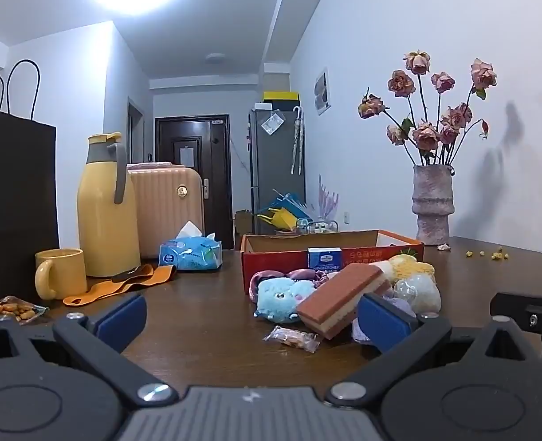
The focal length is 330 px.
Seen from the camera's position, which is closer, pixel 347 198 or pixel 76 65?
pixel 347 198

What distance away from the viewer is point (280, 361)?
1.035 ft

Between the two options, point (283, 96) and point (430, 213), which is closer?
point (430, 213)

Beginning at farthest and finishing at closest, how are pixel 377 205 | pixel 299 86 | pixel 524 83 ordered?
pixel 299 86 > pixel 377 205 > pixel 524 83

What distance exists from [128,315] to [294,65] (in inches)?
157.60

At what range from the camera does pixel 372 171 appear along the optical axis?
1.865 m

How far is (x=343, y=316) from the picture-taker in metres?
0.349

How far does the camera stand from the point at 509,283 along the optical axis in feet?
1.600

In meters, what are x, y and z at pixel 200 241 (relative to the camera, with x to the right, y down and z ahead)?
(-0.156, 0.047, 0.725)

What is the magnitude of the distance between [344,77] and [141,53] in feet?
9.186

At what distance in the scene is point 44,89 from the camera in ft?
8.452

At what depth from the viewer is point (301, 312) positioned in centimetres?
37.7

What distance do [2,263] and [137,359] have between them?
0.297 meters

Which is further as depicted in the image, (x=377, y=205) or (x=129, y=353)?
(x=377, y=205)

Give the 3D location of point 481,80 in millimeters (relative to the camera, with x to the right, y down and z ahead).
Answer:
(570, -368, 698)

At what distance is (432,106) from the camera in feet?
3.878

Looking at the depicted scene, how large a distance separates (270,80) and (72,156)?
2.560 m

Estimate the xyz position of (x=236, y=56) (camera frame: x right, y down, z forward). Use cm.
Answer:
(-43.9, -218.5, 403.9)

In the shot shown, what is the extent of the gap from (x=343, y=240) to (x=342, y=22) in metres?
1.934

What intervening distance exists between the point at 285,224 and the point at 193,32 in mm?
2363

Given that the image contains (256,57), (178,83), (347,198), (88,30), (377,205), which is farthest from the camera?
(178,83)

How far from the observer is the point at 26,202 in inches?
18.60

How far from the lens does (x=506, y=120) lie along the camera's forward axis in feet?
2.562
